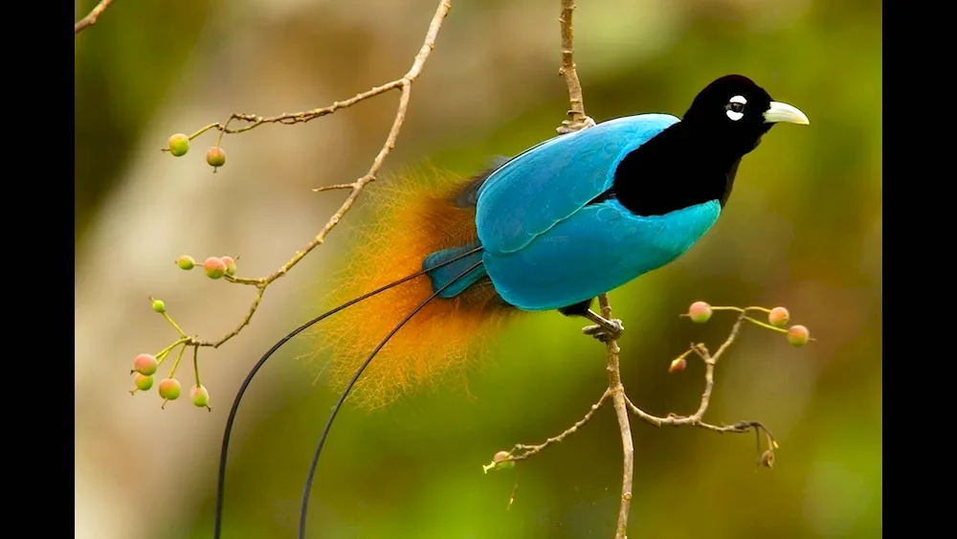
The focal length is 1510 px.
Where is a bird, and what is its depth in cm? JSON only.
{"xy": [537, 235], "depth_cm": 81.5}
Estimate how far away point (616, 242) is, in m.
0.800
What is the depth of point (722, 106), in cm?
79.9
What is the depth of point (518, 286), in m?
0.825
